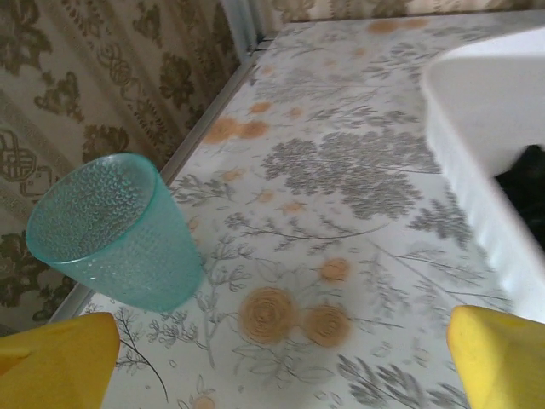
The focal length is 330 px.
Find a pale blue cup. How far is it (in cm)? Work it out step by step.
Pixel: (108, 226)
Edge pixels: (52, 186), (202, 271)
Span in the image = sqrt((202 - 52)**2 + (271 - 186)**2) = 172 px
Real span ~ 11.1 cm
Depth = focal length * real span / span in the image = 330 * 11.1 / 172 = 21.3 cm
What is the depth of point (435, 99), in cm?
22.7
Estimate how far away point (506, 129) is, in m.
0.276
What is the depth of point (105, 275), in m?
0.178
